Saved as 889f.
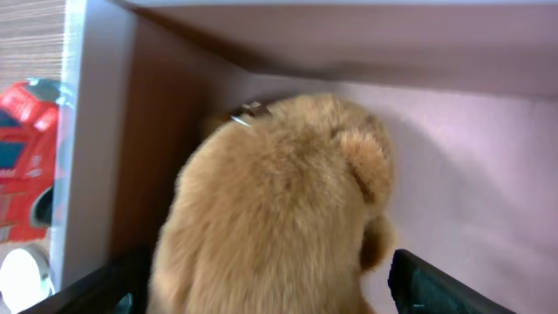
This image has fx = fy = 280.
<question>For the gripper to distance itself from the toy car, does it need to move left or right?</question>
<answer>Right</answer>
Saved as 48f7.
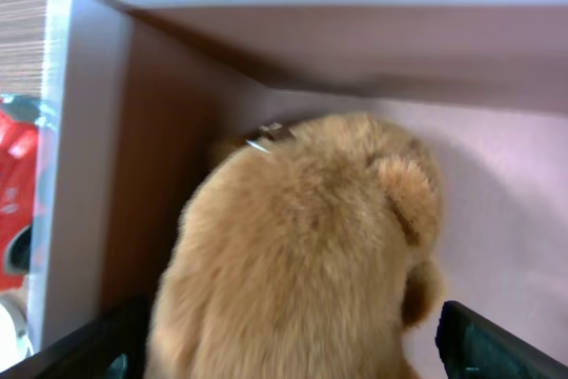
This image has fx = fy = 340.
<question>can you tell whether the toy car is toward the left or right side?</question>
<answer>Left</answer>
